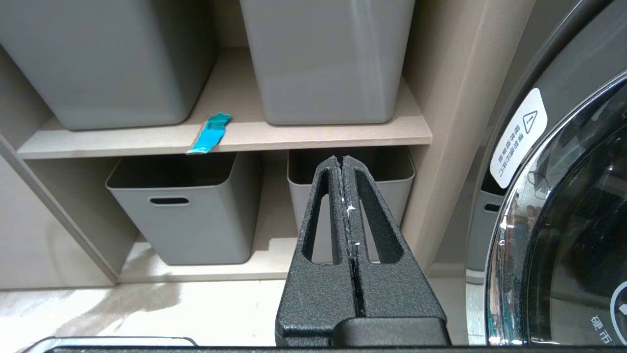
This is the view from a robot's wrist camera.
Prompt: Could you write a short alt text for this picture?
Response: A black gripper points towards a shelving unit holding storage bins, with a machine with a round door on the right.

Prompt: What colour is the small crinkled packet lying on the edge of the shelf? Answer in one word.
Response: Blue

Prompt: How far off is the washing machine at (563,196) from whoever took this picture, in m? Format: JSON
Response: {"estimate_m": 0.284}

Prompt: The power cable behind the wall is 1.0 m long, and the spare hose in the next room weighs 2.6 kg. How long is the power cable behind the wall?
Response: The power cable behind the wall is 1.0 m long.

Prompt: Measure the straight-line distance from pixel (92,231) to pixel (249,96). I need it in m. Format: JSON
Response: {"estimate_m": 0.494}

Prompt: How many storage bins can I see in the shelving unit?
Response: There are four storage bins in the shelving unit.

